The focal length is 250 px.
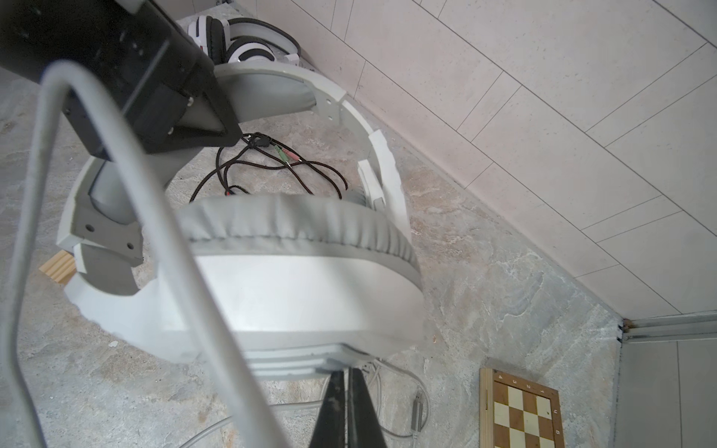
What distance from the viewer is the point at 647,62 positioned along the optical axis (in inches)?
12.82

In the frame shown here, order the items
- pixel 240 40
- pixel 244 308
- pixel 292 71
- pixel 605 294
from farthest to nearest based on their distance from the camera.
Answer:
pixel 605 294 > pixel 240 40 > pixel 292 71 > pixel 244 308

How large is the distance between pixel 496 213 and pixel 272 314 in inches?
25.17

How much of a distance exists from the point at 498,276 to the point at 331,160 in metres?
0.40

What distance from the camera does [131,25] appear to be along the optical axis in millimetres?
106

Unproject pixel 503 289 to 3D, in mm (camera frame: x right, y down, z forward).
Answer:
(308, 89, 490)

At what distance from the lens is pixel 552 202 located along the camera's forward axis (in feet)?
1.65

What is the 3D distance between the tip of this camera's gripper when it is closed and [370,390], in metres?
0.31

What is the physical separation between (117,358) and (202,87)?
33.8cm

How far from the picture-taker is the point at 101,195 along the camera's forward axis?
0.14 metres

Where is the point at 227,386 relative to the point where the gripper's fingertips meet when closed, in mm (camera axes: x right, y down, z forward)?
(-25, -20, -38)

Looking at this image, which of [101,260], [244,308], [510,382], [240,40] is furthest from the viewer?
[240,40]

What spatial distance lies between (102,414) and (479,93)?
69.5 cm

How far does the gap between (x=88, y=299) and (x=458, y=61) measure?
558mm

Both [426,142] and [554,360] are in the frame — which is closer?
[554,360]

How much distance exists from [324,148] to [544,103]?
1.256 ft

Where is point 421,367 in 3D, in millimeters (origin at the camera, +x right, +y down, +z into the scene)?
(119, 185, 394)

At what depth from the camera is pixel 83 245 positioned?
13.0 cm

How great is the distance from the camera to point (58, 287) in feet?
1.04

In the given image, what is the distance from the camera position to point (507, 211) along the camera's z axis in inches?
22.40

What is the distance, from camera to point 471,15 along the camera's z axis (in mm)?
395

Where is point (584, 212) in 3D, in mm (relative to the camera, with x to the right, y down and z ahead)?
(454, -52, 478)

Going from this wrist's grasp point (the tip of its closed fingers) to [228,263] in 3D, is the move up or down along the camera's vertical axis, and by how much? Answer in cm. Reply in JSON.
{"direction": "up", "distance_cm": 4.5}

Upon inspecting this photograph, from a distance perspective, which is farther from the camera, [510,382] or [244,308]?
[510,382]

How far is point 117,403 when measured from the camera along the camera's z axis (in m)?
0.29

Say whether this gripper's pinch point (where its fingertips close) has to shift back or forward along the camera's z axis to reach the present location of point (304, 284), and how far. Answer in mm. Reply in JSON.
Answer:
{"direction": "back", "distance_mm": 22}

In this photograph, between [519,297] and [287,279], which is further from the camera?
[519,297]
